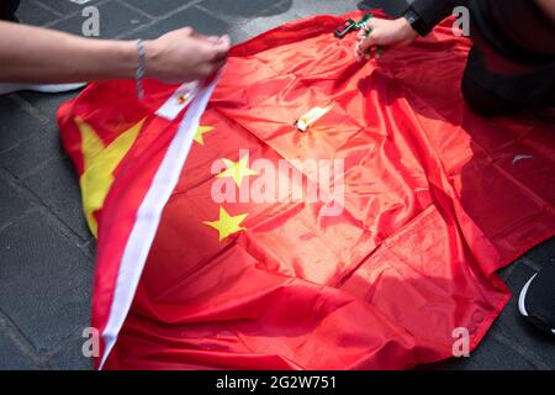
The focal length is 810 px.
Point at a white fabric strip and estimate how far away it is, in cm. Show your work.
Position in the image: (152, 216)
Opposite edges: (100, 367), (218, 75)
Span in pixels = √((218 - 100)² + (367 - 75)²) = 315 px
True span ≈ 55.0 cm
Depth = focal length · true span / span in pixels = 810 · 55.0 / 315 = 141.4 cm
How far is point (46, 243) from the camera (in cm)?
174.1
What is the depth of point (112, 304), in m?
1.405
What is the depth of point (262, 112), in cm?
194.7
